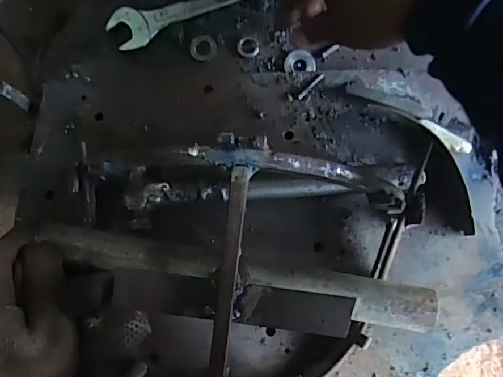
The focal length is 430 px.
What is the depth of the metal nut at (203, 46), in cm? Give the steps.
Endpoints: (189, 48), (217, 48)
Actual span ~ 2.5 cm
Span in the image = 217 - 189 = 28 px
Depth = focal length * actual span / span in the image = 430 * 2.5 / 28 = 38.4 cm
